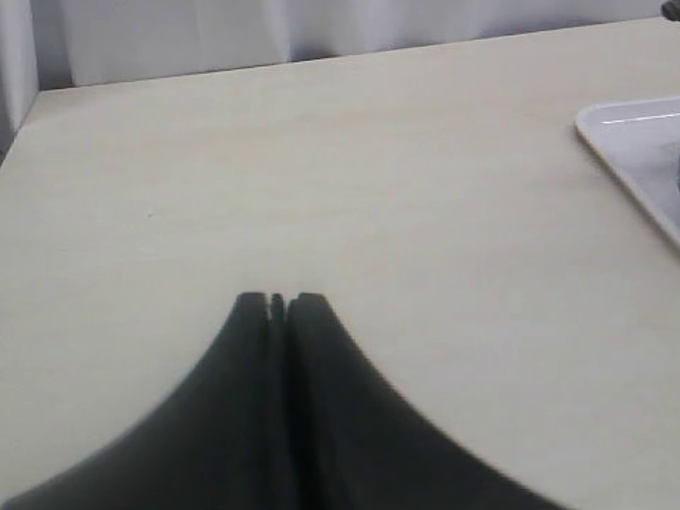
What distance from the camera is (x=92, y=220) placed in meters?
0.486

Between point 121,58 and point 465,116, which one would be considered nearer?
point 465,116

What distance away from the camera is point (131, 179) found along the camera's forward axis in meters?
0.526

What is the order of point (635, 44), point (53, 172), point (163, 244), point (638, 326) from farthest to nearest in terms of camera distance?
point (635, 44) → point (53, 172) → point (163, 244) → point (638, 326)

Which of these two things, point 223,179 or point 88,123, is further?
point 88,123

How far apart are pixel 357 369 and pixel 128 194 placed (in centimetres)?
44.8

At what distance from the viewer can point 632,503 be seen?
29.3 centimetres

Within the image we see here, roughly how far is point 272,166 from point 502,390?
0.255 m

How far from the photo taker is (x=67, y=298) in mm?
423

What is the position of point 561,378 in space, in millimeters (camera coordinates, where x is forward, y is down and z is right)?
(346, 57, 104)

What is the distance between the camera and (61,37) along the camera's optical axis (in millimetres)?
644

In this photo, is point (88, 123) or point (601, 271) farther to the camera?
point (88, 123)

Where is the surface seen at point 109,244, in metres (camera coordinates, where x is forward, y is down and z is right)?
(0.462, -0.007, -0.155)

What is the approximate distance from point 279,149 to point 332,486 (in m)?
0.489

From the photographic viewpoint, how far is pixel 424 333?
0.375m

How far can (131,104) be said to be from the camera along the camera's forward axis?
0.627 m

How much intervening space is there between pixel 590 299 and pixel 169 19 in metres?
0.457

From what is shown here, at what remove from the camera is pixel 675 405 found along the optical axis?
1.075 ft

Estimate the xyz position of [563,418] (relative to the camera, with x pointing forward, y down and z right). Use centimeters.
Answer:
(32.8, 7.2, 9.8)

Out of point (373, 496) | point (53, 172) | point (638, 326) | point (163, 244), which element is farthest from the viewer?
point (53, 172)

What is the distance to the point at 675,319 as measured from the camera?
1.205 ft

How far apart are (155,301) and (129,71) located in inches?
13.37
